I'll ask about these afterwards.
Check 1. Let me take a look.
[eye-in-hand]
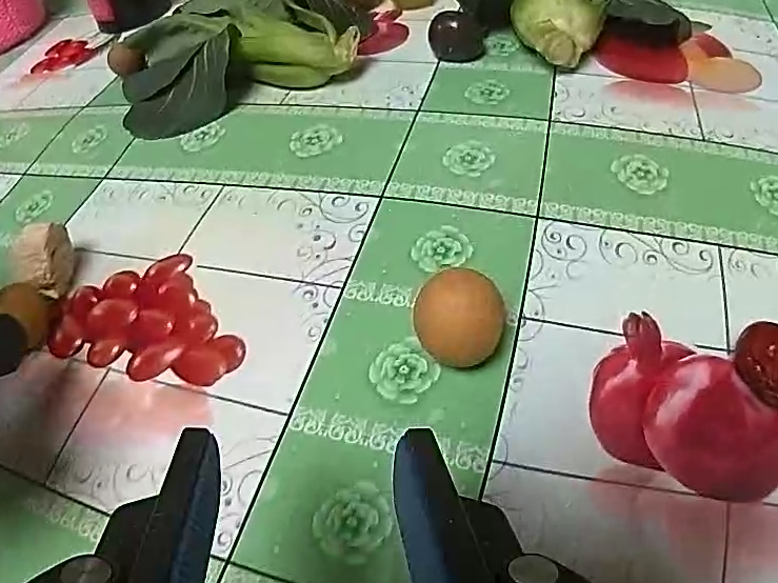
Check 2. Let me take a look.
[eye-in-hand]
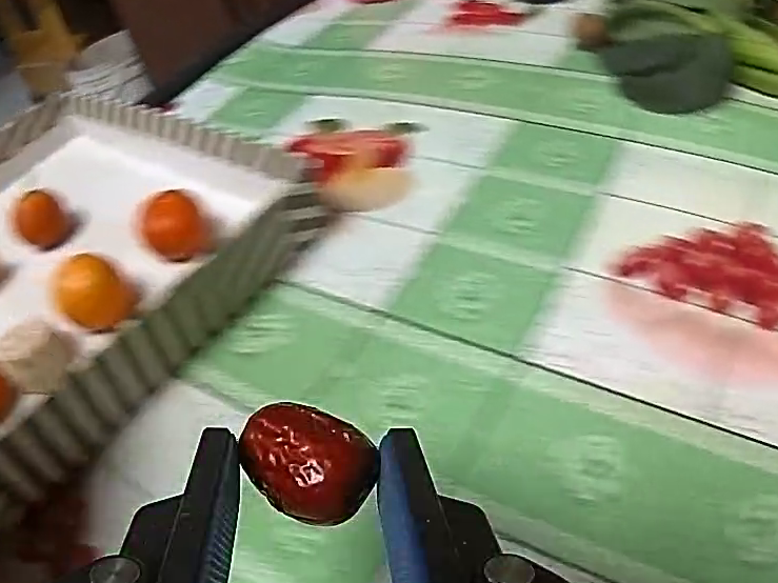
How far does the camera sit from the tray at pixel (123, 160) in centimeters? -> Maybe 37.4 cm.
